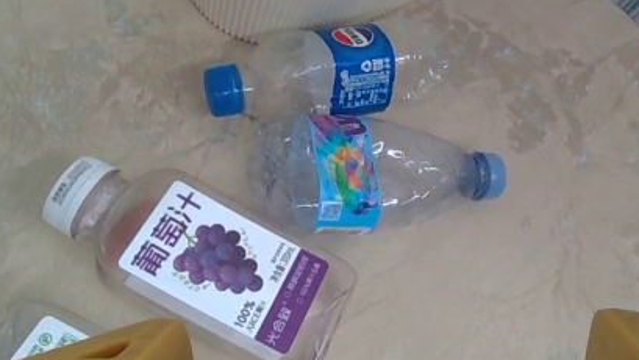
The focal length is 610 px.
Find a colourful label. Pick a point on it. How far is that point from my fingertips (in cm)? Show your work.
Where the fingertips would meet: at (384, 340), depth ≈ 9.4 cm
Colourful label: at (342, 138), depth ≈ 35.1 cm
Ahead = object depth − fingertip depth = 35.1 − 9.4 = 25.7 cm
Right of the fingertips ≈ -2.2 cm
Down from the fingertips ≈ -2.3 cm
Straight-line distance = √(ahead² + right² + down²) = √(25.7² + (-2.2)² + (-2.3)²) = 25.9 cm
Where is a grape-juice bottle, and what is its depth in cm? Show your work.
Position in the image: (172, 243)
Opposite edges: (60, 180), (334, 331)
Apparent span = √((334 − 60)² + (331 − 180)²) = 313 px
Real span ≈ 15.5 cm
Distance = focal length × real span ÷ apparent span = 610 × 15.5 ÷ 313 = 30.2 cm
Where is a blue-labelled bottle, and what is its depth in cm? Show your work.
Position in the image: (363, 68)
Opposite edges: (204, 89), (446, 57)
Apparent span = √((446 − 204)² + (89 − 57)²) = 244 px
Real span ≈ 15.8 cm
Distance = focal length × real span ÷ apparent span = 610 × 15.8 ÷ 244 = 39.5 cm
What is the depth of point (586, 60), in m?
0.532
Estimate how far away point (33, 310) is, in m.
0.300
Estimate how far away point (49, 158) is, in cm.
34.0
